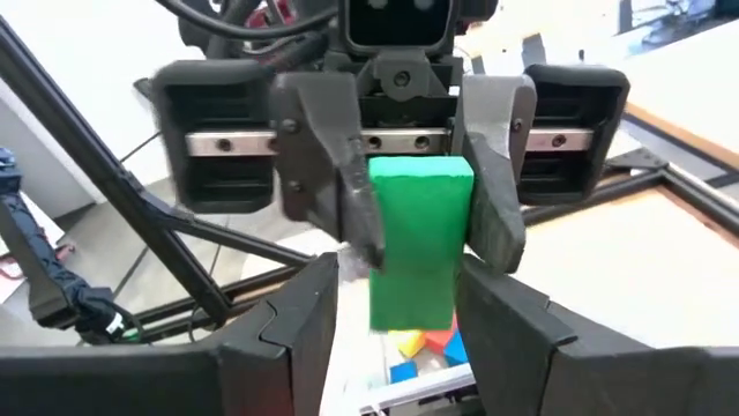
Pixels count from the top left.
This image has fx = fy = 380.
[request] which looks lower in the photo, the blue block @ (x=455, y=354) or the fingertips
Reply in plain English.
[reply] The blue block @ (x=455, y=354) is lower in the photo.
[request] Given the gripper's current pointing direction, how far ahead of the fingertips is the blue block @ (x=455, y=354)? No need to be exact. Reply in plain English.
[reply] It's 248 millimetres.
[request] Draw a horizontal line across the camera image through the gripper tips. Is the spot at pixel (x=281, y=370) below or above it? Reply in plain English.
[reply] In the camera image, the spot at pixel (x=281, y=370) is below the gripper tips.
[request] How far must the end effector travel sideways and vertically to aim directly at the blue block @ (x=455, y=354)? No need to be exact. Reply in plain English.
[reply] Shift it 91 millimetres right and 250 millimetres down.
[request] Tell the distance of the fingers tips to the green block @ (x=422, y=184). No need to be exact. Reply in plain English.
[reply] 27 millimetres in a straight line.
